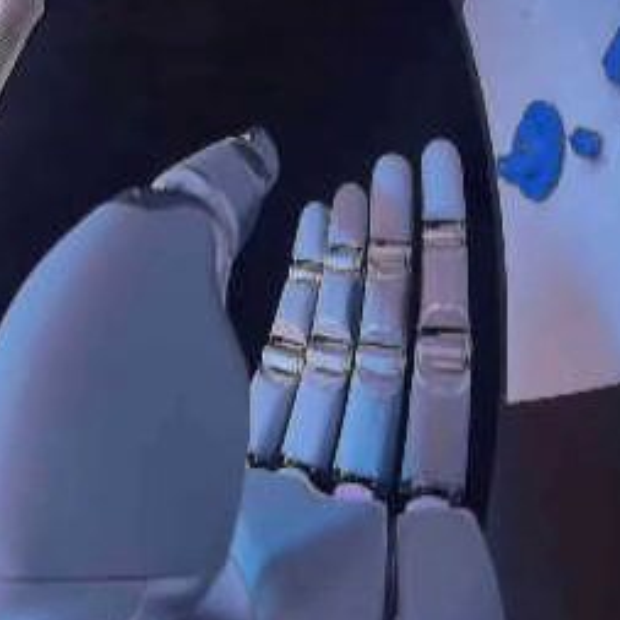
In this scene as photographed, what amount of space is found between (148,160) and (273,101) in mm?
343

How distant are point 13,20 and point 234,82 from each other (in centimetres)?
140.8

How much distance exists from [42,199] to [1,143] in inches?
18.54

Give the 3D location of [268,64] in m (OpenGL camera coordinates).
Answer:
(-0.083, 0.500, -0.756)

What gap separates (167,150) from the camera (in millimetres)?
736

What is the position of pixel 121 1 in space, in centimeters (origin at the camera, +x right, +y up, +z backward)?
(-66.6, 96.8, -90.6)

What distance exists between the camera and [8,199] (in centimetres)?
78.2

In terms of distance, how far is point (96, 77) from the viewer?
0.835 metres

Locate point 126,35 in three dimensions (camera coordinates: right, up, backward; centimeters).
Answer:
(-58.8, 76.6, -85.5)

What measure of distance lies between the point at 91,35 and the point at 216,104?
0.718m

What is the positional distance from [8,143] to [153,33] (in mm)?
691

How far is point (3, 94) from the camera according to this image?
916 mm

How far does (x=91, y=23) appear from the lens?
35.66 inches

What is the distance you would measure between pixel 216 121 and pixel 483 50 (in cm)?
61.7

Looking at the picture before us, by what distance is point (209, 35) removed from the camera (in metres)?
0.802

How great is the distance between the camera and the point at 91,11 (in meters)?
0.927

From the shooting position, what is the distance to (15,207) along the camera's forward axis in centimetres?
77.0

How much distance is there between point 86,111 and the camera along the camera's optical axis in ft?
2.645
